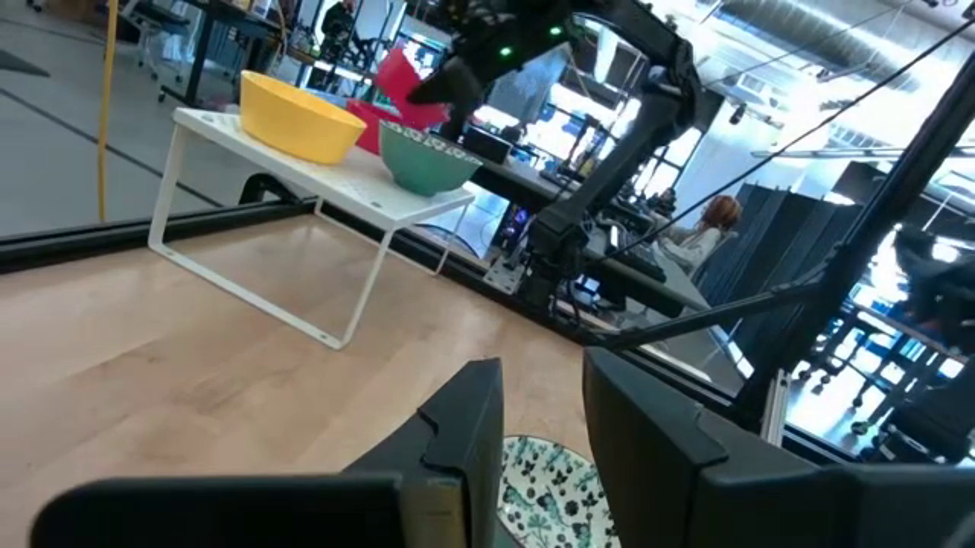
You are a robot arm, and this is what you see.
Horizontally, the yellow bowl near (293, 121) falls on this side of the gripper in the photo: left
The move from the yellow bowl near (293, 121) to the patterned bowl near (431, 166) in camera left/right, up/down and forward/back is 111 mm right, 23 mm down and 75 mm forward.
